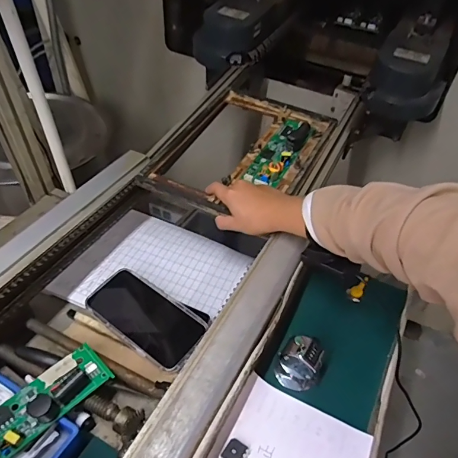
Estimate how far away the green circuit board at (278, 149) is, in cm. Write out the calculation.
Opposite edges: (302, 121), (257, 184)
Actual size ≈ 12.4 cm
Size in the image = sqrt((302 - 257)^2 + (184 - 121)^2) = 77 px
Focal length ≈ 380 px
Depth = focal length * actual size / size in the image = 380 * 12.4 / 77 = 61.2 cm
